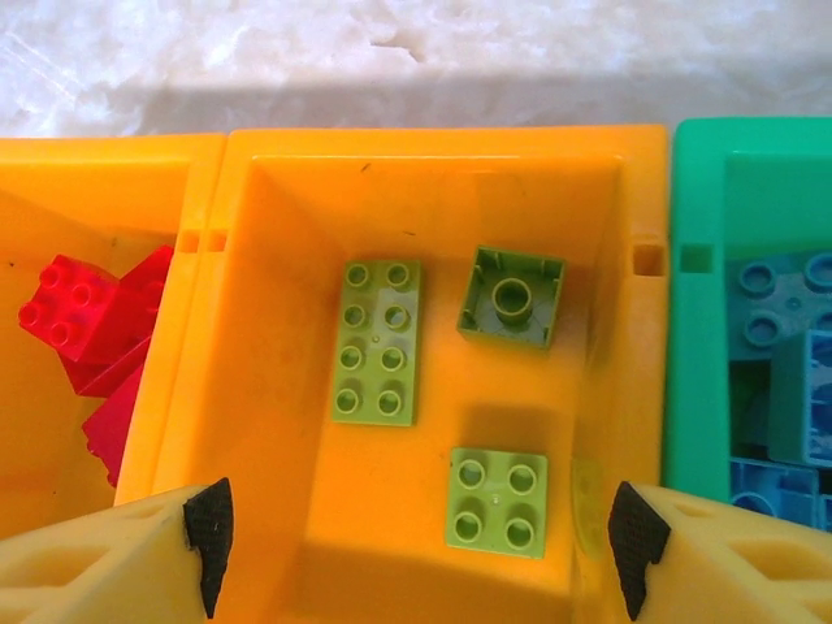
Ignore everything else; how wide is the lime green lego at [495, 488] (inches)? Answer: 1.2
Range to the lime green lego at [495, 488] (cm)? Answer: 16.4
